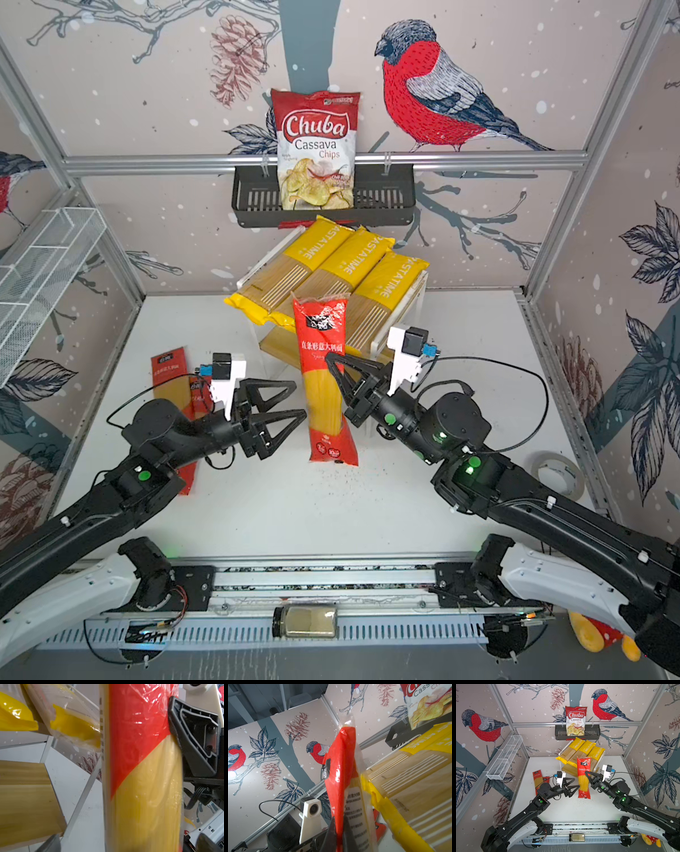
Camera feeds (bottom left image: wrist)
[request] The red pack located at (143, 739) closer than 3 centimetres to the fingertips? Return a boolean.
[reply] false
